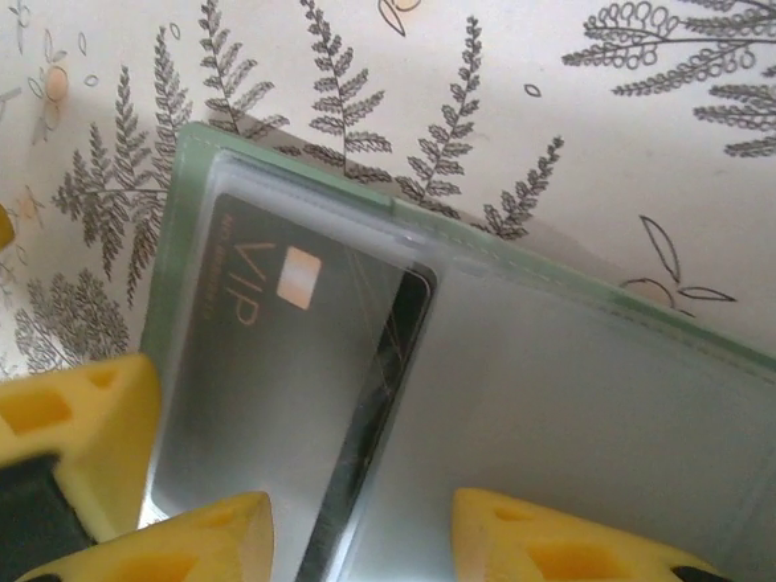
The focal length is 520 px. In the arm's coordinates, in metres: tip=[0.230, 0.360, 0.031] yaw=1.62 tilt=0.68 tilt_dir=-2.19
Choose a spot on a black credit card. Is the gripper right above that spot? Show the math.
Black credit card: pixel (306, 323)
Spot straight below the gripper: (395, 491)
Gap right in the image ≈ -0.019 m
Gap up in the image ≈ 0.033 m
Image right, in the arm's axes = (cos(yaw), sin(yaw)) = (cos(1.62), sin(1.62)) = (-0.049, 0.999)
Image up, in the arm's axes = (-sin(yaw), cos(yaw)) = (-0.999, -0.049)
Move = gap right × image right + gap up × image up = -0.019 × (-0.049, 0.999) + 0.033 × (-0.999, -0.049) = (-0.032, -0.021) m
New position = tip + move = (0.230, 0.360) + (-0.032, -0.021) = (0.198, 0.339) m
Length of the move = √((-0.032)² + (-0.021)²) = 0.038 m
Lined up (within 0.02 m)? 0.038 ≥ 0.02, so no
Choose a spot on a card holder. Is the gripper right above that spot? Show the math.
Card holder: pixel (551, 389)
Spot straight below the gripper: (395, 491)
Gap right in the image ≈ 0.030 m
Gap up in the image ≈ 0.023 m
Image right, in the arm's axes = (cos(yaw), sin(yaw)) = (cos(1.62), sin(1.62)) = (-0.049, 0.999)
Image up, in the arm's axes = (-sin(yaw), cos(yaw)) = (-0.999, -0.049)
Move = gap right × image right + gap up × image up = 0.030 × (-0.049, 0.999) + 0.023 × (-0.999, -0.049) = (-0.024, 0.029) m
New position = tip + move = (0.230, 0.360) + (-0.024, 0.029) = (0.206, 0.389) m
Length of the move = √((-0.024)² + 0.029²) = 0.038 m
Lined up (within 0.02 m)? 0.038 ≥ 0.02, so no
